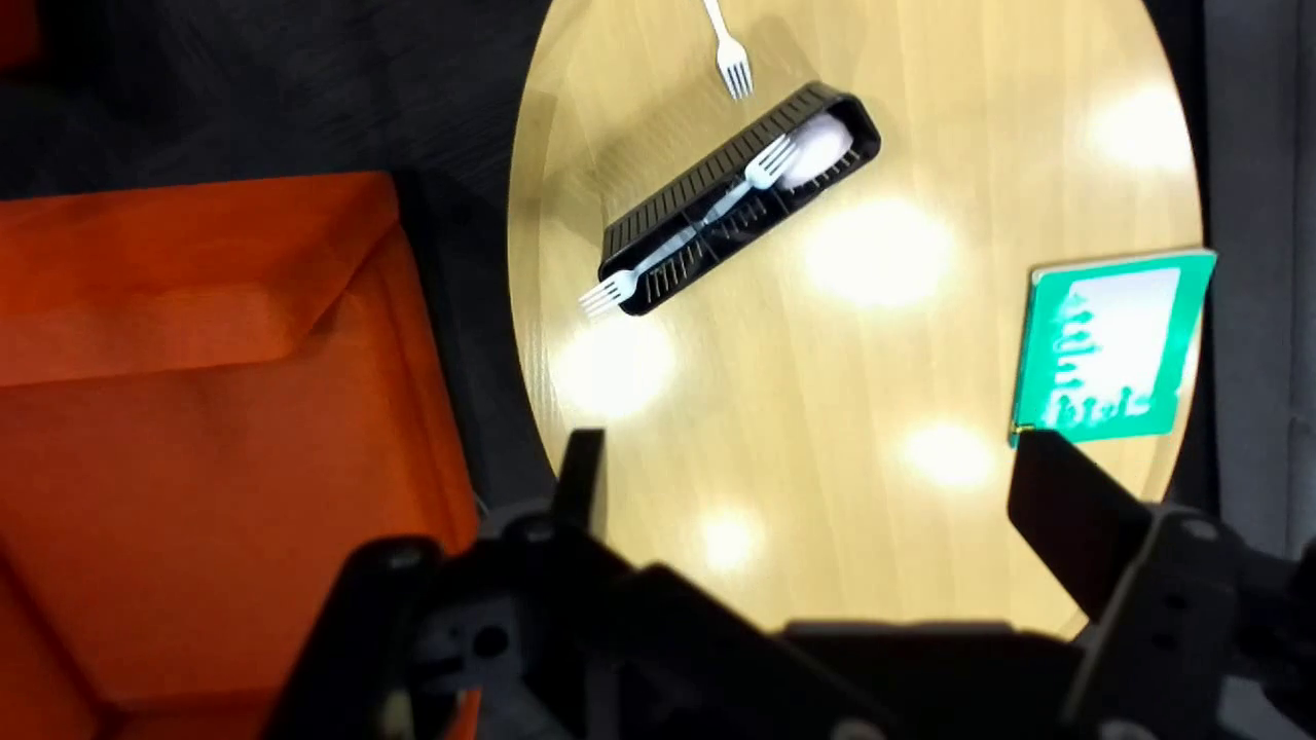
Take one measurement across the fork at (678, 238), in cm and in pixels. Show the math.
Actual size ≈ 25.4 cm
Opposite edges: (586, 314), (796, 144)
Size in the image = √((796 − 586)² + (314 − 144)²) = 270 px
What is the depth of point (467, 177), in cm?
123.4
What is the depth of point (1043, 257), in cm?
79.6
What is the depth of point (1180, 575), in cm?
9.8
